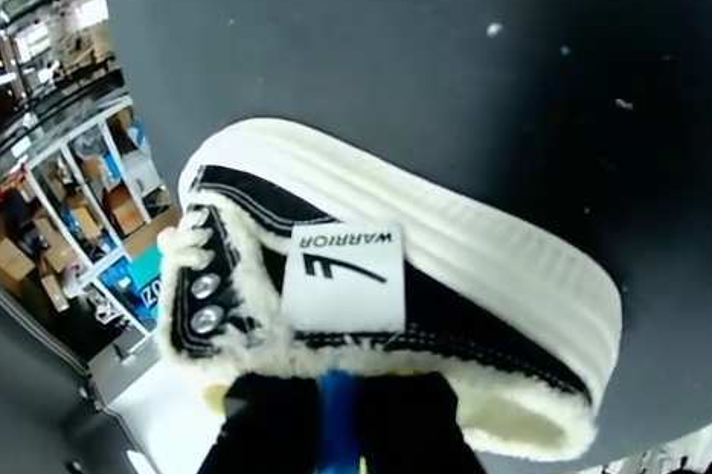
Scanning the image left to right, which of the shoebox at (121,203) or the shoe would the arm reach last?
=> the shoe
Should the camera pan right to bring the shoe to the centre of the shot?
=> yes
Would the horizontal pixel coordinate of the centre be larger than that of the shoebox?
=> yes
